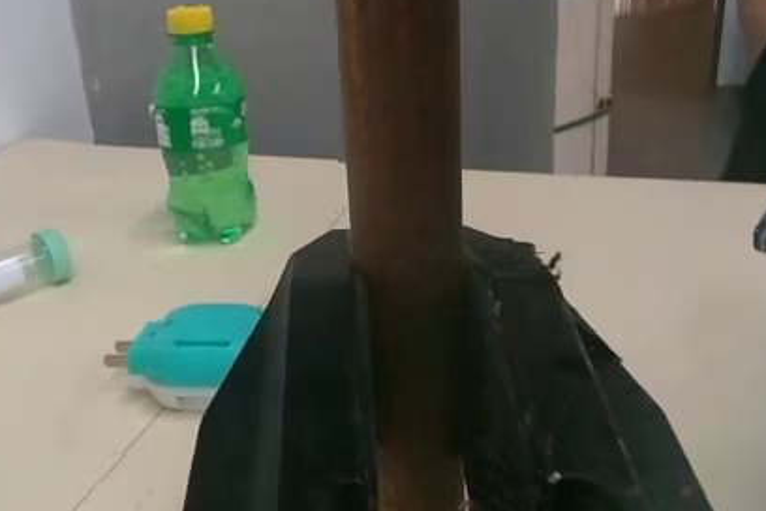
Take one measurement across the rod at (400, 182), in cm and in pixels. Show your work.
Real size ≈ 1.1 cm
Endpoints: (349, 186), (459, 179)
Size in the image = √((459 - 349)² + (186 - 179)²) = 110 px
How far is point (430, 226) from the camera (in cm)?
7.8
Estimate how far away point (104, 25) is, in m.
0.893
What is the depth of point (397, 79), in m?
0.072
